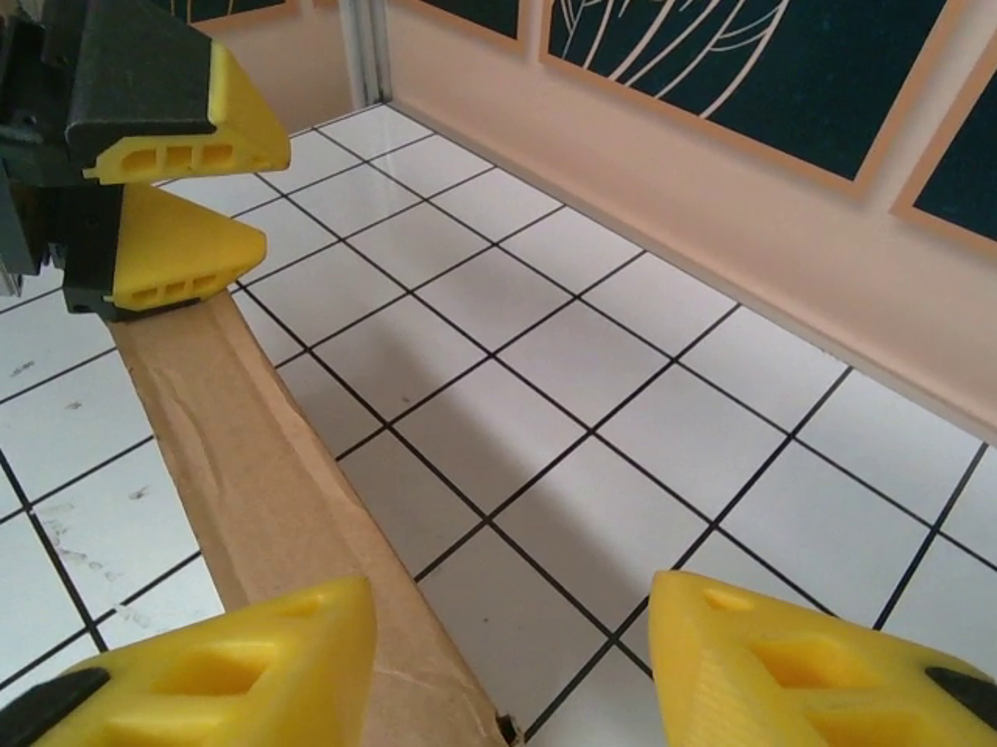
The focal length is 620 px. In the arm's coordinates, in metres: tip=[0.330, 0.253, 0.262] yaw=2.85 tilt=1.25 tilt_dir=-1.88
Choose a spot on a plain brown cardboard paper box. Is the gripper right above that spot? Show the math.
Plain brown cardboard paper box: pixel (282, 525)
Spot straight below the gripper: below the image
Error right in the image ≈ -0.070 m
Error up in the image ≈ 0.069 m
Image right, in the arm's axes = (cos(yaw), sin(yaw)) = (cos(2.85), sin(2.85)) = (-0.958, 0.287)
Image up, in the arm's axes = (-sin(yaw), cos(yaw)) = (-0.287, -0.958)
Move = error right × image right + error up × image up = -0.070 × (-0.958, 0.287) + 0.069 × (-0.287, -0.958) = (0.047, -0.086) m
Target = tip + move = (0.330, 0.253) + (0.047, -0.086) = (0.377, 0.167) m
Length of the move = √(0.047² + (-0.086)²) = 0.098 m
Lined up (within 0.02 m)? 0.098 ≥ 0.02, so no
